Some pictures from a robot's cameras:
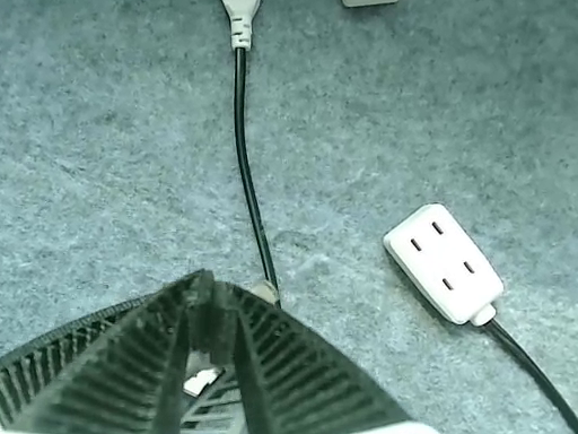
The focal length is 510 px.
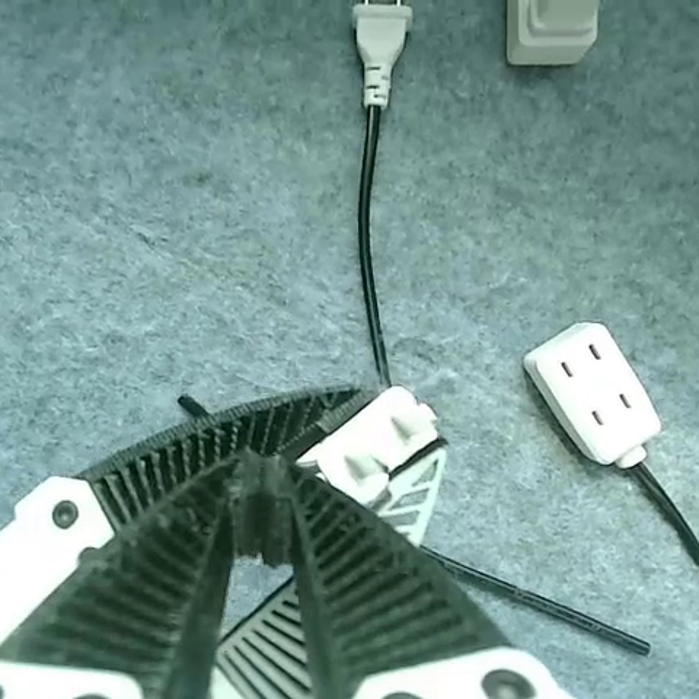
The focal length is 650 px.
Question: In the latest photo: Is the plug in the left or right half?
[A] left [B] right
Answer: B

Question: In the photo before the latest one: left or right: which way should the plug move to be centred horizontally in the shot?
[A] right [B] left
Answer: B

